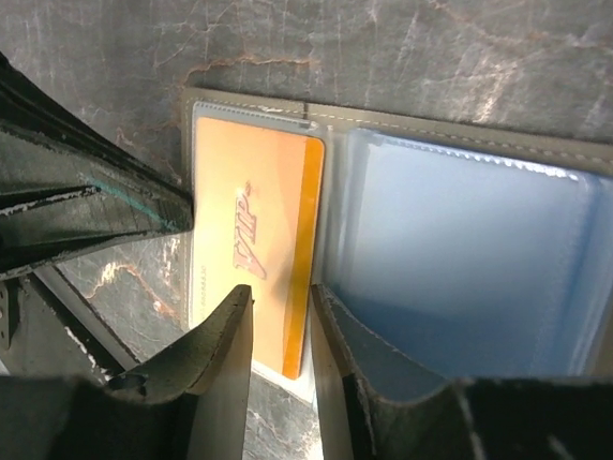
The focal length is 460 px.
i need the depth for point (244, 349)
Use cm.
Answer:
12.2 cm.
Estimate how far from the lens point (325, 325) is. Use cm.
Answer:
11.0 cm.
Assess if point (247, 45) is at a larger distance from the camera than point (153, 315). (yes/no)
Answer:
No.
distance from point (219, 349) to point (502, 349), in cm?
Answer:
7.2 cm.
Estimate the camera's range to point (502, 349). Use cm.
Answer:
11.8 cm.
